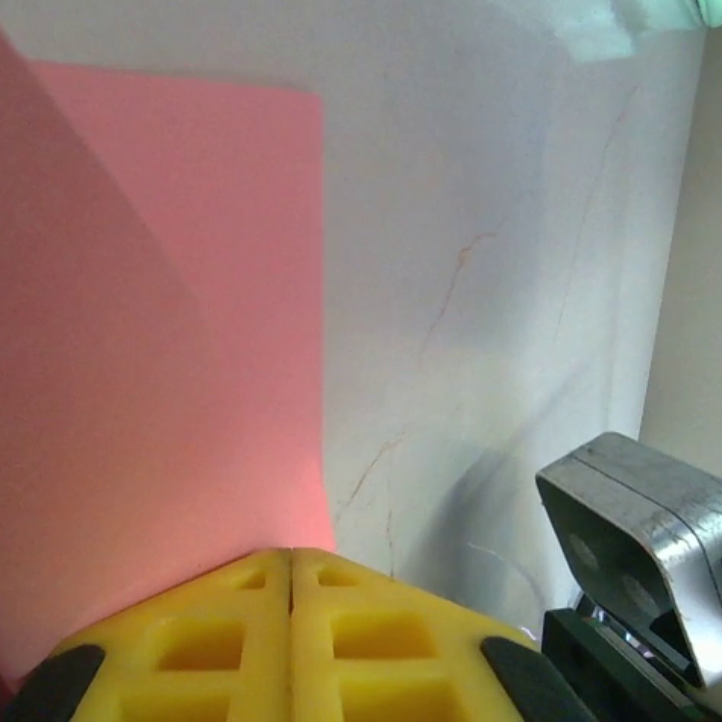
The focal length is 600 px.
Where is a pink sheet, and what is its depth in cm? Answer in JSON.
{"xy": [65, 387], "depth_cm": 6.3}
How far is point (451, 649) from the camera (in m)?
0.062
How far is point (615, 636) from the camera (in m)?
0.169
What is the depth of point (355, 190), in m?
0.099
